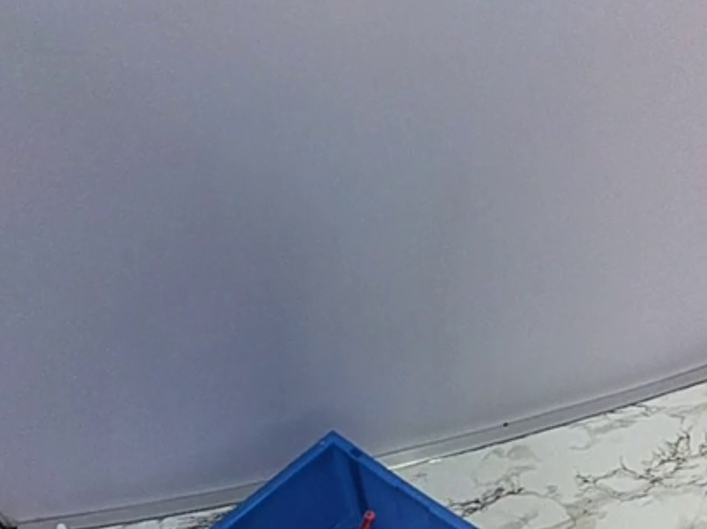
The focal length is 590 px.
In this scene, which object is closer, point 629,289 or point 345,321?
point 345,321

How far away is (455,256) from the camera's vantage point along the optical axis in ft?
1.693

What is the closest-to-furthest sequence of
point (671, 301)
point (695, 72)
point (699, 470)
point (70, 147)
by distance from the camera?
point (70, 147) < point (695, 72) < point (699, 470) < point (671, 301)

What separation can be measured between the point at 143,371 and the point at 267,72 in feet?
0.971

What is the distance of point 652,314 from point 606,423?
13.6 centimetres

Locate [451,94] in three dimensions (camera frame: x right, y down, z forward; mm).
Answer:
(74, -132, 439)

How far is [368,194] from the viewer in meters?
0.472

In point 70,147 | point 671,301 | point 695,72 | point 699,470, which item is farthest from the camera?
point 671,301

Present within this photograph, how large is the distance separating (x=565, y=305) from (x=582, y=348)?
72 mm

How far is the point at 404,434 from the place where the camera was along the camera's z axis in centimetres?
62.4

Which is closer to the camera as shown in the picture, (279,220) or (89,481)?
(279,220)

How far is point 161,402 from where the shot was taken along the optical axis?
1.800ft

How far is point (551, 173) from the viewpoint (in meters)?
0.485

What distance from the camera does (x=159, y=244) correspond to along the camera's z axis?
1.526 feet

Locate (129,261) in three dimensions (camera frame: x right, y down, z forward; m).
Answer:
(-0.187, -0.005, 0.468)

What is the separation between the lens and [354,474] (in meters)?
0.509

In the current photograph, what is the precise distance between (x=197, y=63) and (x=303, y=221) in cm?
15.3

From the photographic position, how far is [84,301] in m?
0.479

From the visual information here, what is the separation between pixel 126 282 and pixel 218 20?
228 millimetres

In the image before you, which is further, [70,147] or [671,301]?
[671,301]

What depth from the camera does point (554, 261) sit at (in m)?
0.537

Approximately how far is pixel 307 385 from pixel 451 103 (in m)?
0.298

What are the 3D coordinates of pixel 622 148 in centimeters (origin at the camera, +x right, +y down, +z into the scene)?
(23.8, -10.8, 48.2)
